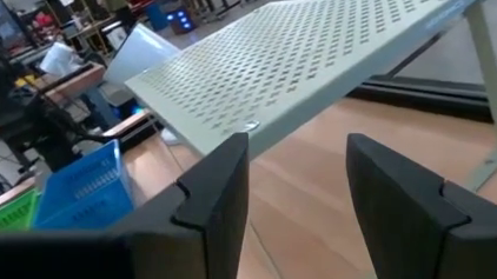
jaw tips to the blue basket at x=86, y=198 forward along the gripper's pointing direction:
284 mm
the blue basket left-right relation to gripper:
left
Vertical direction from the gripper axis to the blue basket in wrist view:
down
